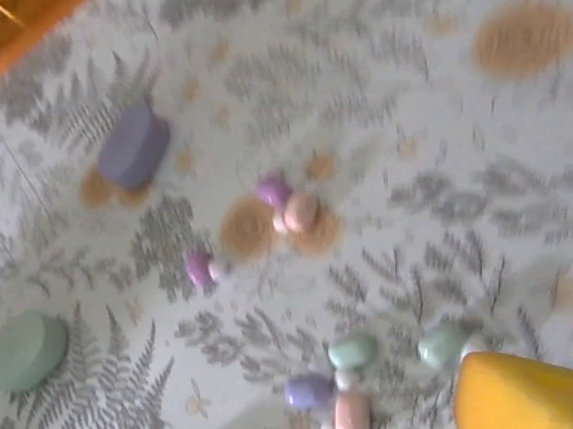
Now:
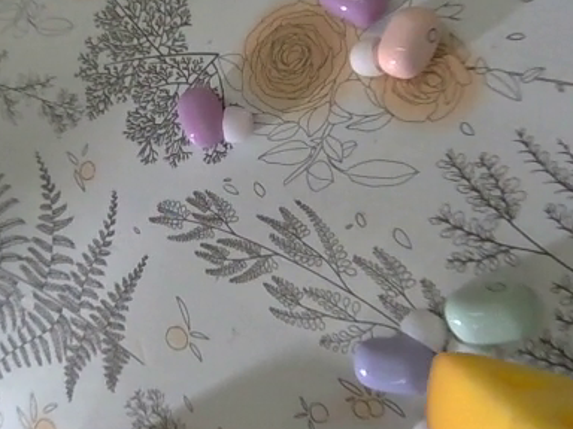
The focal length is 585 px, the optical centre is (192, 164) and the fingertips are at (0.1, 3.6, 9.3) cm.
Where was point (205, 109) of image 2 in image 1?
[202, 264]
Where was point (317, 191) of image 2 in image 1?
[264, 301]
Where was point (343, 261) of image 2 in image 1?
[281, 339]
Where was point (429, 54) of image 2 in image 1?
[311, 216]
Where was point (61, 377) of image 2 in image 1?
out of view
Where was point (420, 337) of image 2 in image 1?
[322, 375]
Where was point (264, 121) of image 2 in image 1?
[235, 266]
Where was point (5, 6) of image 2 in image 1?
[87, 220]
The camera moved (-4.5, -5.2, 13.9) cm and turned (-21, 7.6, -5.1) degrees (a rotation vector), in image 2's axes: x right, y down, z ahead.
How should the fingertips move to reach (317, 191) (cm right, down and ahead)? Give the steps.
In image 1: (264, 301)
Lens distortion: small
With the camera's turn undone = (264, 301) rotated by (21, -7.6, 5.1) degrees = (182, 86)
Parallax in x = 182 - 317 = -135 px
Pixels from centre = 182 - 192 = -10 px
Depth = (focal length * move right - pixels from centre * move ahead) / parallax = (585 * (-4.5) - (-10) * 13.9) / (-135) = (-2632.5 - (-139)) / (-135) = -2493.5 / (-135) = 18.5 cm
Right of the camera = (x - centre x) * depth / focal length = (317 - 192) * 18.5 / 585 = 4.0 cm
Down from the camera = (y - centre y) * depth / focal length = (191 - 164) * 18.5 / 585 = 0.9 cm
Offset = (right, down, depth) - fingertips = (4.0, 0.9, 18.5) - (0.1, 3.6, 9.3) = (3.9, -2.7, 9.2) cm
Is that point where the fingertips would close? no
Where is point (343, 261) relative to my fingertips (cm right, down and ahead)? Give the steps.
In image 1: (281, 339)
Lens distortion: small
With the camera's turn undone = (281, 339) rotated by (21, -7.6, 5.1) degrees = (194, 122)
Parallax in x = 194 - 343 = -149 px
Pixels from centre = 194 - 192 = 2 px
Depth = (focal length * move right - pixels from centre * move ahead) / parallax = (585 * (-4.5) - 2 * 13.9) / (-149) = (-2632.5 - 27.8) / (-149) = -2660.3 / (-149) = 17.9 cm
Right of the camera = (x - centre x) * depth / focal length = (343 - 192) * 17.9 / 585 = 4.6 cm
Down from the camera = (y - centre y) * depth / focal length = (261 - 164) * 17.9 / 585 = 3.0 cm
Offset = (right, down, depth) - fingertips = (4.6, 3.0, 17.9) - (0.1, 3.6, 9.3) = (4.5, -0.6, 8.6) cm
Is that point where the fingertips would close? no
